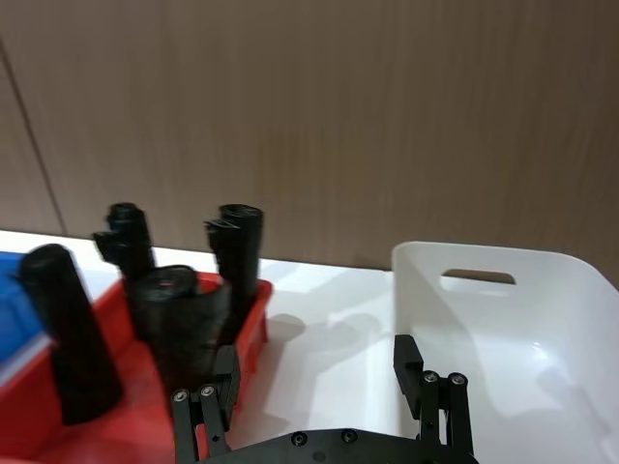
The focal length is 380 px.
Query: In terms of distance to the camera, which is greater: point [297, 96] or point [77, 333]?
Result: Point [297, 96] is further away.
Query: Report the depth value at point [126, 211].
Result: About 38.3cm.
Query: distance from point [297, 96] to point [126, 211]?
Result: roughly 25.3cm
Query: Is distance camera to point [204, 237] smaller than 50cm?
Result: no
Query: If I'm looking through this camera, how far away is point [123, 297]?
Result: Roughly 42.4cm.
Query: how far is point [77, 333] from point [204, 237] in real life
Result: They're about 32.0cm apart.
Query: What's the camera's distance to point [314, 96]?
Result: 48.5cm or so.
